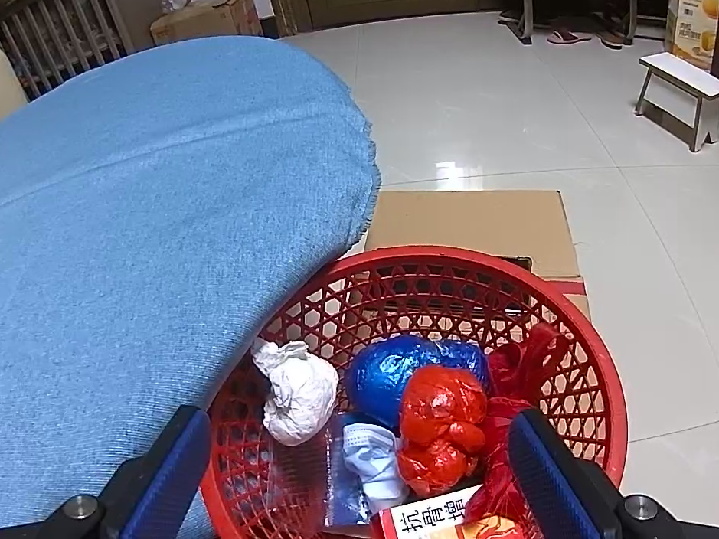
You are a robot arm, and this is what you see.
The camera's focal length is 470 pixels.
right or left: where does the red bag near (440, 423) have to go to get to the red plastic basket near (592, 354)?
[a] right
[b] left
a

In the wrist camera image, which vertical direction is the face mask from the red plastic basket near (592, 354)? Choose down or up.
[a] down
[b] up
a

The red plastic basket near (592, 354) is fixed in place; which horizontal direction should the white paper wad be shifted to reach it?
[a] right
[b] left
a

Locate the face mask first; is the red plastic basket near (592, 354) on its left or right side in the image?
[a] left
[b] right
b

